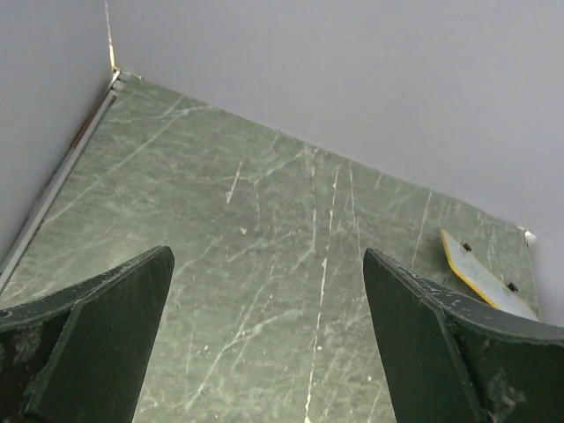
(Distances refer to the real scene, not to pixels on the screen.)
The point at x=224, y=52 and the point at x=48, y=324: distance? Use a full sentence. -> The real-world distance between the point at x=224, y=52 and the point at x=48, y=324 is approximately 674 millimetres.
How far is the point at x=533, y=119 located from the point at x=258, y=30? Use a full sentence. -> From the point at x=533, y=119 to the point at x=258, y=30 it is 548 millimetres.
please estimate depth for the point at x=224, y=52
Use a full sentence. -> The point at x=224, y=52 is at a depth of 657 millimetres.
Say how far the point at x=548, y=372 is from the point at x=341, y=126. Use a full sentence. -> The vector from the point at x=548, y=372 to the point at x=341, y=126 has a length of 754 millimetres.
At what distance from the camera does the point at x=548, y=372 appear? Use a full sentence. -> The point at x=548, y=372 appears at a camera distance of 53 millimetres.
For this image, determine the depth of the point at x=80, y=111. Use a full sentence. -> The camera is separated from the point at x=80, y=111 by 641 millimetres.
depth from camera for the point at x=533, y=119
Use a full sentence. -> The depth of the point at x=533, y=119 is 659 millimetres.
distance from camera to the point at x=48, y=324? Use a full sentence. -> The camera sees the point at x=48, y=324 at a depth of 74 millimetres.
